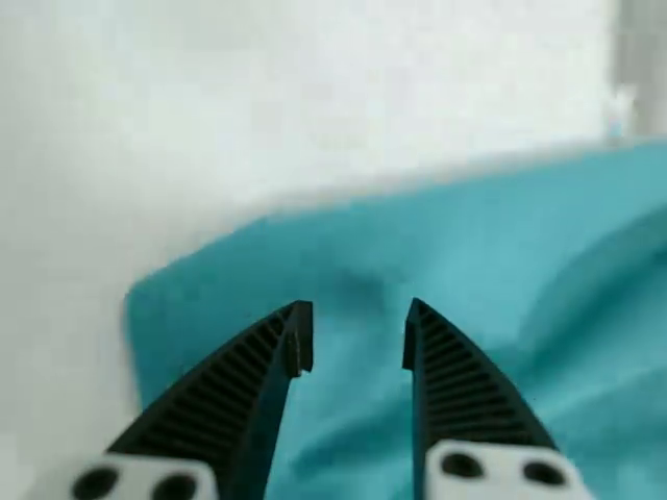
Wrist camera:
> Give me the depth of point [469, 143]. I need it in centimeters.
Around 14.4 cm.
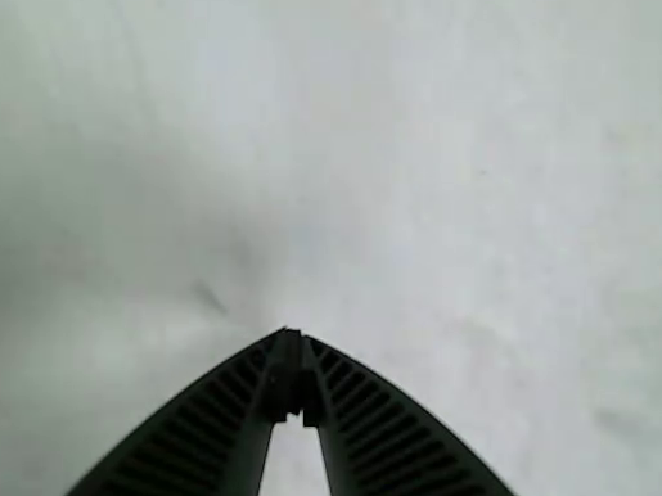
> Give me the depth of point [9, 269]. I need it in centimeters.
Around 13.2 cm.
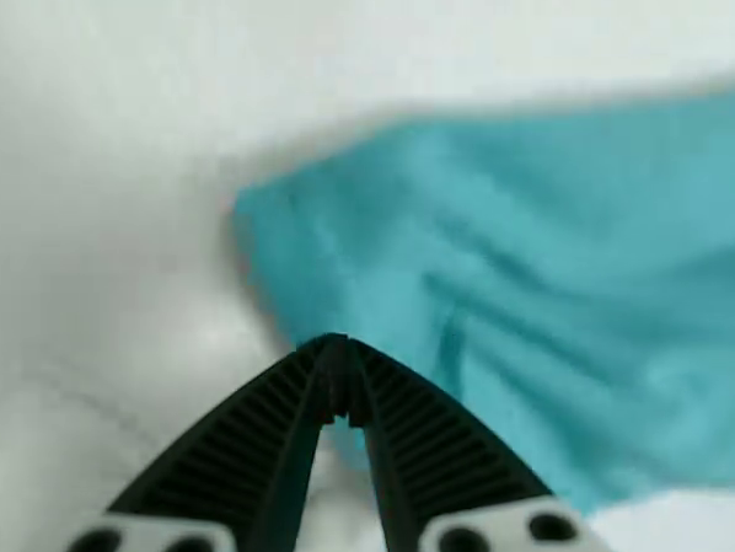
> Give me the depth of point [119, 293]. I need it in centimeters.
Around 15.3 cm.
